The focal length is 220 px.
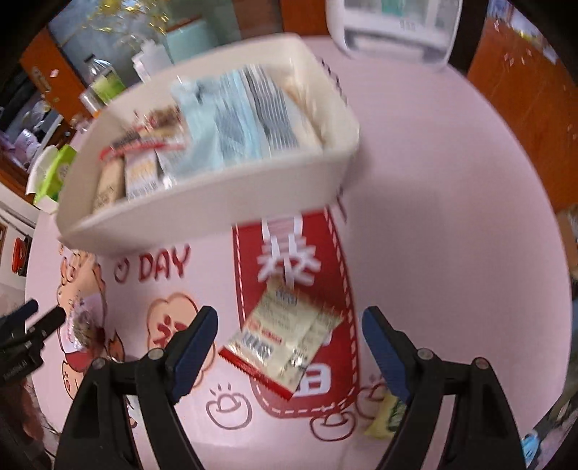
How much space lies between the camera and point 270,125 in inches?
5.83

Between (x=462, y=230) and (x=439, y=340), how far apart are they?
11.7 cm

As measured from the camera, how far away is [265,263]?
0.191 metres

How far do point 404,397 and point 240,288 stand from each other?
6.12 inches

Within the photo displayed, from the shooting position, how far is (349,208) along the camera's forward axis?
200mm

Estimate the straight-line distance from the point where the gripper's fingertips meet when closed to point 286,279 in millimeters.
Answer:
57

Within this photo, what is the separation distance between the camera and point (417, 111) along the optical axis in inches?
9.42

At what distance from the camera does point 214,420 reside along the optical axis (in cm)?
15.0

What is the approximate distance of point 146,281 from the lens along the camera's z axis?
198mm

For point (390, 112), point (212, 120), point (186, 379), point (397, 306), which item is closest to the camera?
point (186, 379)

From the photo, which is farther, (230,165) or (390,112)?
(390,112)

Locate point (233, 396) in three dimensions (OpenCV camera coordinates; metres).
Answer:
(-0.049, 0.129, 0.157)

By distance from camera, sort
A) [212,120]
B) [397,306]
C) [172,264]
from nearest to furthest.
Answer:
1. [212,120]
2. [397,306]
3. [172,264]

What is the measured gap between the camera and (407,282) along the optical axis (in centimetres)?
17.3

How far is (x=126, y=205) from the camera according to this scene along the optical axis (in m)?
0.124

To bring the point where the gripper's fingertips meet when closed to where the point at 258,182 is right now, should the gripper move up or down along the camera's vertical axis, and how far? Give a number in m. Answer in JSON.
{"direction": "up", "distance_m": 0.080}

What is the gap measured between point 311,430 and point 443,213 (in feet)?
0.805

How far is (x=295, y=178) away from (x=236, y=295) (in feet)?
0.359

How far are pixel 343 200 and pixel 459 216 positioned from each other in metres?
0.135

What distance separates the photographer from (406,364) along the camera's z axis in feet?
0.215

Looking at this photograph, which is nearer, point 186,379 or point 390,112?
point 186,379

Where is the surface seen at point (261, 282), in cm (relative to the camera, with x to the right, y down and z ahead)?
(-2.4, 2.9, 18.7)

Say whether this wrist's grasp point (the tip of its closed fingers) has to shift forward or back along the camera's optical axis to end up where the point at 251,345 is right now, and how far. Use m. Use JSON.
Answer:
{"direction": "forward", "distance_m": 0.028}

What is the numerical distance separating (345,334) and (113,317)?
0.829 feet

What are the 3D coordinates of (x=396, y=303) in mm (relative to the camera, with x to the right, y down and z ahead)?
(91, 47, 169)

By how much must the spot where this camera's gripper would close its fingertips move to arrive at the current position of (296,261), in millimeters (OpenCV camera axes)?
(5, -26, 60)

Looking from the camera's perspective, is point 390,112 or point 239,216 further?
point 390,112
